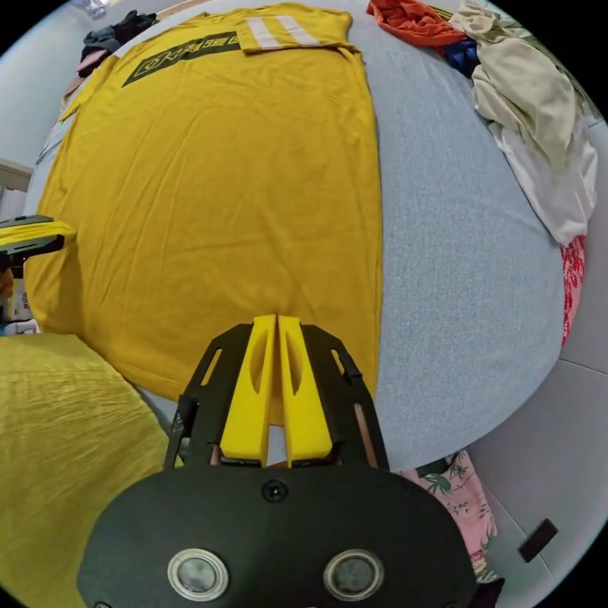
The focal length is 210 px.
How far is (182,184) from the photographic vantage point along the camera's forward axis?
22.8 cm

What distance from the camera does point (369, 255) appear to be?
0.742ft

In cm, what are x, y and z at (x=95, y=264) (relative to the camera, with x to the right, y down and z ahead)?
(-31.0, -7.1, 22.5)

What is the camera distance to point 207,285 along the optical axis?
0.738ft

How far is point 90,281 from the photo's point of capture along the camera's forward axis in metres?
0.225

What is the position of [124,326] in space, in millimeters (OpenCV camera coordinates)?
(-240, 25, 223)

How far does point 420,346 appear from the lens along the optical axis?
22.8 cm

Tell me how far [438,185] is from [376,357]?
234 mm

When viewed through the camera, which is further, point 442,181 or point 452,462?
point 452,462

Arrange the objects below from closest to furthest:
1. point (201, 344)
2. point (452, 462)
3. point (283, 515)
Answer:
point (283, 515), point (201, 344), point (452, 462)

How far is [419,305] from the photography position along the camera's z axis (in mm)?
229

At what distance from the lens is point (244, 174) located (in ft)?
0.748

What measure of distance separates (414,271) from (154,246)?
315mm

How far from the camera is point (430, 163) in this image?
0.763 feet

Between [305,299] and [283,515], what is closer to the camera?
[283,515]

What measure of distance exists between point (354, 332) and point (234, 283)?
0.458 feet

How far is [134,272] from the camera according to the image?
0.738 ft

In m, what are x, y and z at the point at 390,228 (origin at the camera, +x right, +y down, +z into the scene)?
(0.100, -0.087, 0.231)

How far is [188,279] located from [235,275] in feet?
0.192

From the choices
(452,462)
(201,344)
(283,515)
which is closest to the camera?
(283,515)

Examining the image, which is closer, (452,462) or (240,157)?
(240,157)

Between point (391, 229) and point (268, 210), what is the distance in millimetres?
140
